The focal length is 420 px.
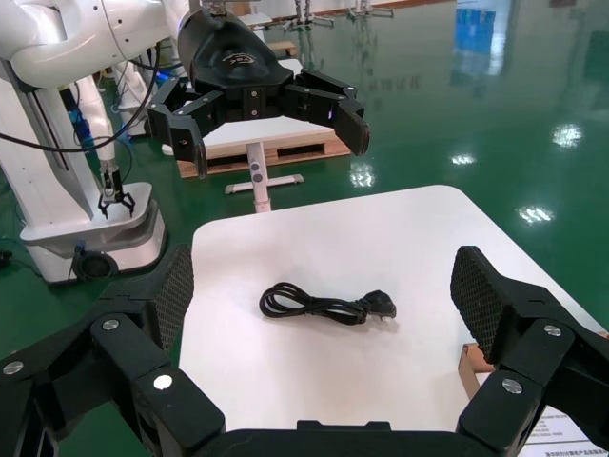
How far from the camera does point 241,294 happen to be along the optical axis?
2.144 feet

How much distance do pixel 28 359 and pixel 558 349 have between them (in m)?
0.116

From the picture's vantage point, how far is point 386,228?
0.800m

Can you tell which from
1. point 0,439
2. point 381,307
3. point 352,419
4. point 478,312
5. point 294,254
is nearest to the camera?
point 0,439

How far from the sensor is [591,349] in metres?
0.096

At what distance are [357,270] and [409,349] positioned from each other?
17.8cm

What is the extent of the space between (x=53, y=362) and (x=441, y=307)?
0.599 m

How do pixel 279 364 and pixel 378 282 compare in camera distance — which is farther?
pixel 378 282

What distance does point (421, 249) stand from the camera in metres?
0.743

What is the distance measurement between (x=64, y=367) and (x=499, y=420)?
0.296 feet

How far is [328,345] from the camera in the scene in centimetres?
56.7

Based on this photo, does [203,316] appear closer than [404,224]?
Yes

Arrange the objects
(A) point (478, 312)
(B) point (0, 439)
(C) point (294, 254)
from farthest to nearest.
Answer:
(C) point (294, 254) > (A) point (478, 312) > (B) point (0, 439)

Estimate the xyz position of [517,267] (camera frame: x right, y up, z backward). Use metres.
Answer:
(0.357, -0.065, -0.695)

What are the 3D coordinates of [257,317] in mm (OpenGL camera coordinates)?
(-70, -132, -614)

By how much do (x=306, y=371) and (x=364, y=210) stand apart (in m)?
0.414

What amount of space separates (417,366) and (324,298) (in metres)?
0.161

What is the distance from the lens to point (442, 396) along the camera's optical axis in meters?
0.497

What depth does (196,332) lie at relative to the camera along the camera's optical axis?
0.590 meters

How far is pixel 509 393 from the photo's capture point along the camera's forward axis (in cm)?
7.8

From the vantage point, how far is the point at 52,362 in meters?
0.088

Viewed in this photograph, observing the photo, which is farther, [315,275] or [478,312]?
[315,275]

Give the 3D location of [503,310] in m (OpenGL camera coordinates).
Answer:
(0.055, -0.023, -0.114)
